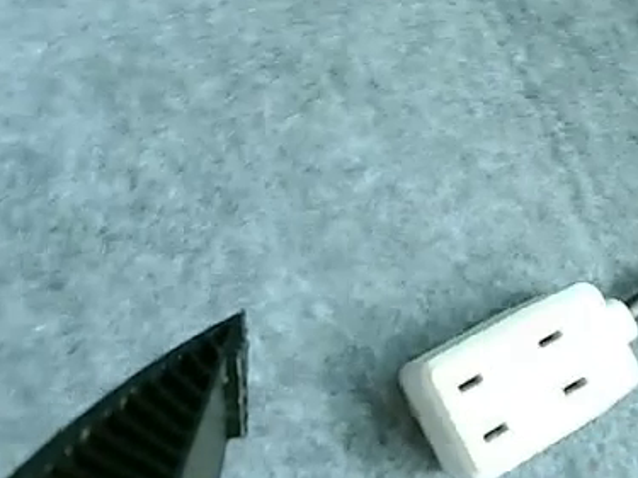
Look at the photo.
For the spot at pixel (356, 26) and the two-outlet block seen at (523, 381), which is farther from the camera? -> the spot at pixel (356, 26)
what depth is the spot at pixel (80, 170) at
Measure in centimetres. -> 18.9cm
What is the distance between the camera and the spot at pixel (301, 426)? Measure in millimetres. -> 186mm
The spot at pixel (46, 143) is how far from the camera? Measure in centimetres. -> 19.0cm
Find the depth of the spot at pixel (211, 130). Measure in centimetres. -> 19.7cm
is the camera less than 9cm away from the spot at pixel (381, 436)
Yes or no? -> no
